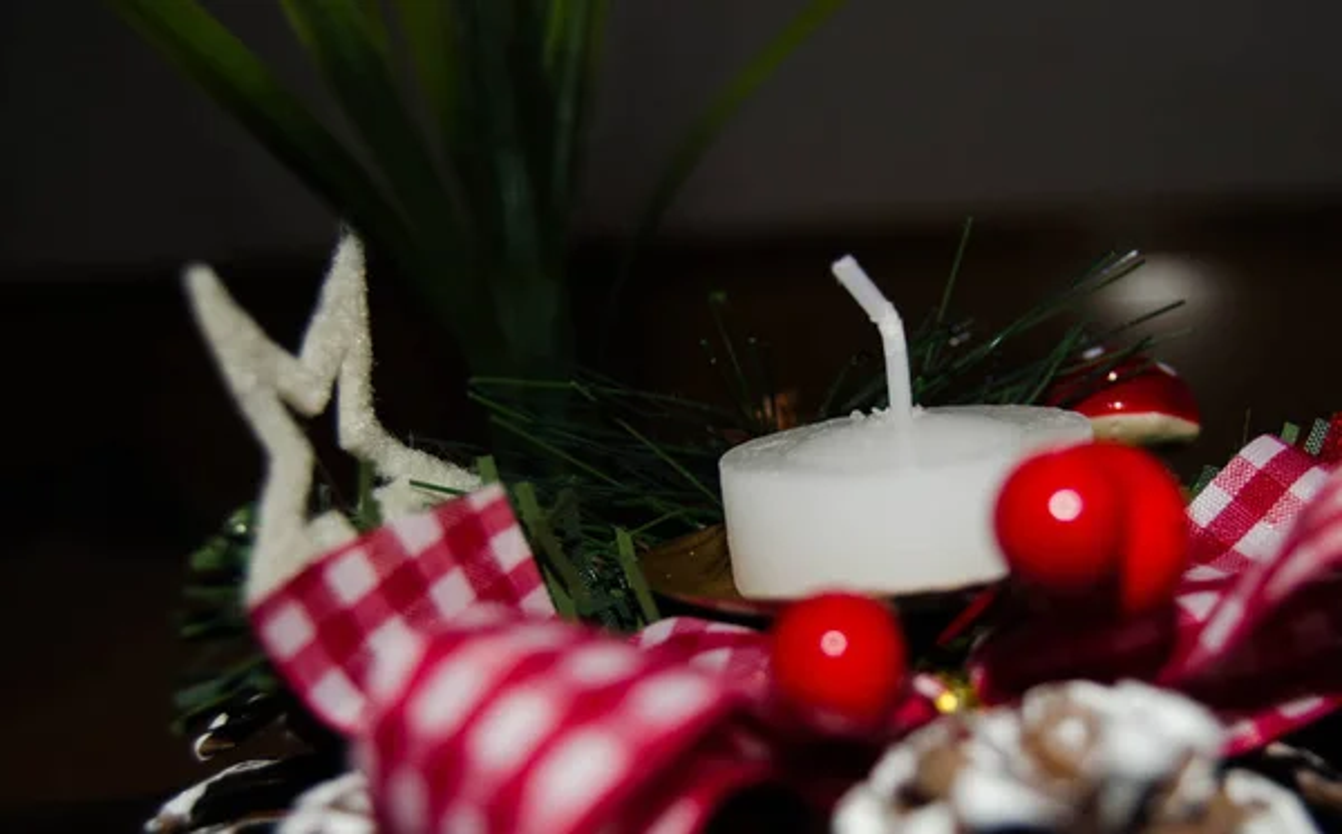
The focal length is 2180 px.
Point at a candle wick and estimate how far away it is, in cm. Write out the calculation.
Position in the image: (886, 332)
Endpoints: (851, 256), (911, 417)
Span in the image = sqrt((911 - 851)**2 + (417 - 256)**2) = 172 px
Real span ~ 1.9 cm
Depth = focal length * real span / span in the image = 2180 * 1.9 / 172 = 24.1 cm
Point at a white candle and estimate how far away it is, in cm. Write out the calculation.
Position in the image: (877, 488)
Endpoints: (730, 546), (1070, 412)
Span in the image = sqrt((1070 - 730)**2 + (546 - 412)**2) = 365 px
Real span ~ 3.8 cm
Depth = focal length * real span / span in the image = 2180 * 3.8 / 365 = 22.7 cm
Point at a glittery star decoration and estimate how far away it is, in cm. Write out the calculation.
Position in the image: (312, 396)
Endpoints: (213, 271), (347, 539)
Span in the image = sqrt((347 - 213)**2 + (539 - 271)**2) = 300 px
Real span ~ 3.0 cm
Depth = focal length * real span / span in the image = 2180 * 3.0 / 300 = 21.8 cm
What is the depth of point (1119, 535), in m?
0.190
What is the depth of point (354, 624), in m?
0.209
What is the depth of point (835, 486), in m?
0.226
